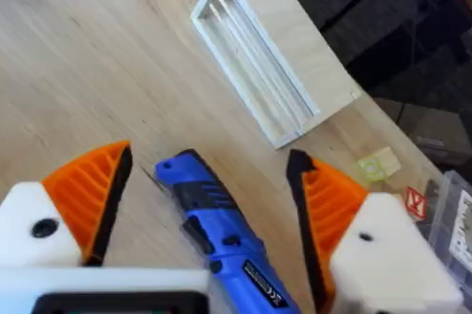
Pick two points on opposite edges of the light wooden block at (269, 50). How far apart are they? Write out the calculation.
Actual size ≈ 11.7 cm
Edges: (228, 78), (311, 23)
Size in pixels = √((311 - 228)² + (78 - 23)²) = 100 px
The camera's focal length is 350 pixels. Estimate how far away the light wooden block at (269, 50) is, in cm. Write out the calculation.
Depth = focal length · actual size / size in pixels = 350 · 11.7 / 100 = 40.9 cm
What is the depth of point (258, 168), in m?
0.376
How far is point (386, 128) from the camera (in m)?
0.481
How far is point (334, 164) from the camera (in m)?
0.420
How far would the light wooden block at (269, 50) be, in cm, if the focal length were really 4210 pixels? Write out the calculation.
Depth = focal length · actual size / size in pixels = 4210 · 11.7 / 100 = 492.6 cm
